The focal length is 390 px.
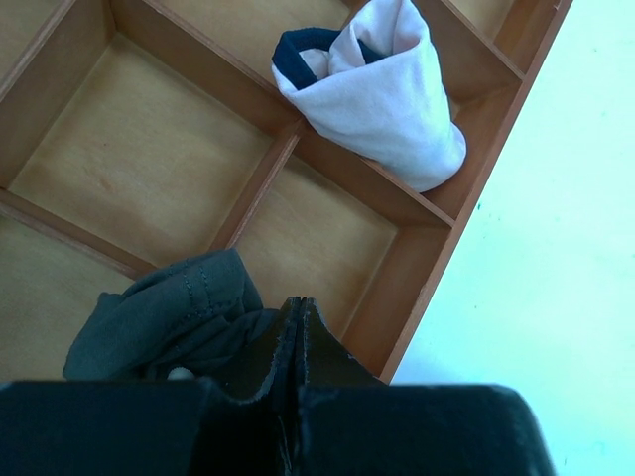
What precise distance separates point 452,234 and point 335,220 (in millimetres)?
63

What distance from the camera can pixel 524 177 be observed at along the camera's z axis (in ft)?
0.85

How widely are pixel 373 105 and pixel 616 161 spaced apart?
26.5 centimetres

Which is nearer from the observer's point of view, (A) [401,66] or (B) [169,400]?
(B) [169,400]

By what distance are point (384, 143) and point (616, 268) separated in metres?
0.26

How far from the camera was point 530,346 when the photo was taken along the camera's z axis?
10.34 inches

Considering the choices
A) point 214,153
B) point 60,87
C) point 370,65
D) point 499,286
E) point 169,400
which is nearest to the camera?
point 169,400

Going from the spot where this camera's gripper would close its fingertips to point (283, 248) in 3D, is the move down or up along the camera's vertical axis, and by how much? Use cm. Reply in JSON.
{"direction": "up", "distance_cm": 2.1}

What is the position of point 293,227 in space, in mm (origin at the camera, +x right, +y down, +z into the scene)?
(-16, -7, 207)

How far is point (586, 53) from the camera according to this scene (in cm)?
28.2

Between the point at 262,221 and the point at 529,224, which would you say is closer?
the point at 262,221

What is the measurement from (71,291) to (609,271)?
35.2 centimetres

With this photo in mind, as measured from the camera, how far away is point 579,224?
28.0cm

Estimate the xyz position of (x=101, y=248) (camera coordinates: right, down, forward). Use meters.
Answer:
(-0.084, 0.003, 0.145)

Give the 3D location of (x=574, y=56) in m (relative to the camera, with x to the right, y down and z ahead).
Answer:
(0.182, -0.135, 0.278)

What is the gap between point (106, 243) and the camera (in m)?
0.17

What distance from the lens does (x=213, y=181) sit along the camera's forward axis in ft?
0.63

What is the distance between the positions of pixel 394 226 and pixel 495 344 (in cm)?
10.7

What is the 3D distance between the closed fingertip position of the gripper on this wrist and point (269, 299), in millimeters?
60

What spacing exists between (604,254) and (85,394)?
347 mm

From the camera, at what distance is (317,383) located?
7.4cm

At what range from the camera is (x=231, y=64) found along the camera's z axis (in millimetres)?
149

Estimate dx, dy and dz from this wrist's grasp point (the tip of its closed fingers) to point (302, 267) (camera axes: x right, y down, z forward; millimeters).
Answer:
(-4, -10, 62)

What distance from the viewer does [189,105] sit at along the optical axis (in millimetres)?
187

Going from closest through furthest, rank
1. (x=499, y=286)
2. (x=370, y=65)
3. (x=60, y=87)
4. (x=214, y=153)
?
1. (x=370, y=65)
2. (x=60, y=87)
3. (x=214, y=153)
4. (x=499, y=286)

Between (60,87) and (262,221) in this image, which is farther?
(262,221)

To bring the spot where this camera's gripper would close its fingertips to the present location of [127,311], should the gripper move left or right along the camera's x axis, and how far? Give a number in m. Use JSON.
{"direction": "left", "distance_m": 0.055}
